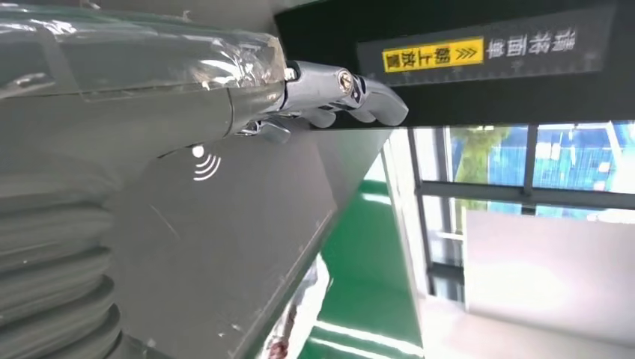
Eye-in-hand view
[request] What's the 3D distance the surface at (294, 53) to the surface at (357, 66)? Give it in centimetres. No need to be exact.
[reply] 8 cm
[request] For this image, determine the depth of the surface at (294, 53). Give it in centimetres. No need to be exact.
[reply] 36 cm
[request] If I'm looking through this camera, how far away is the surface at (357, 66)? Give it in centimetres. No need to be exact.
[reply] 33 cm
